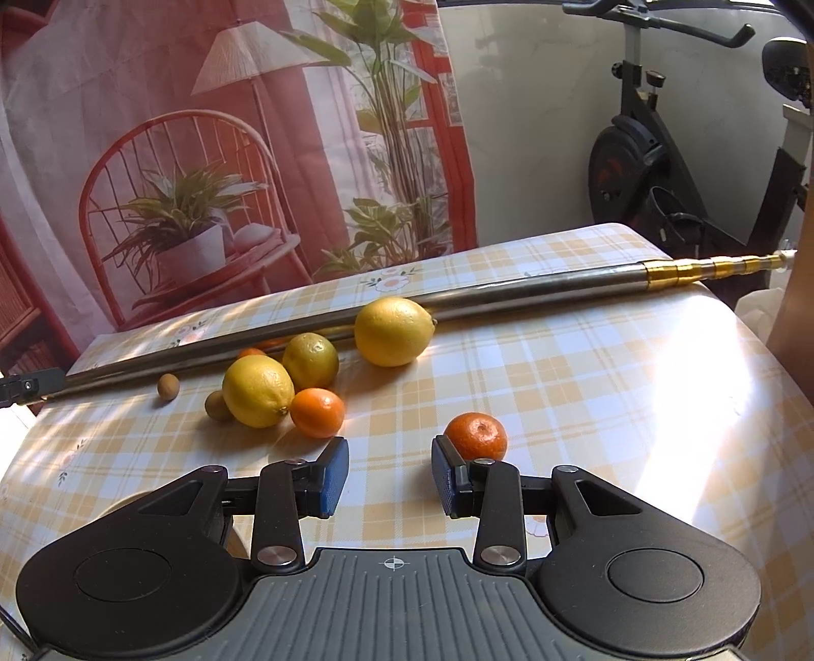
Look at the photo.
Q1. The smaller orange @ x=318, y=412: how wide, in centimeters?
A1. 4.0 cm

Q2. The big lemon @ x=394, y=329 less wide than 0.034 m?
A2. no

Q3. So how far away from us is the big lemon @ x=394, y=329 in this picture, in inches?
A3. 11.3 in

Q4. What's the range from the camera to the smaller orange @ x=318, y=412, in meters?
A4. 0.259 m

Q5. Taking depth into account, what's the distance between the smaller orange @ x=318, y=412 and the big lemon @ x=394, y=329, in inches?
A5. 3.3 in

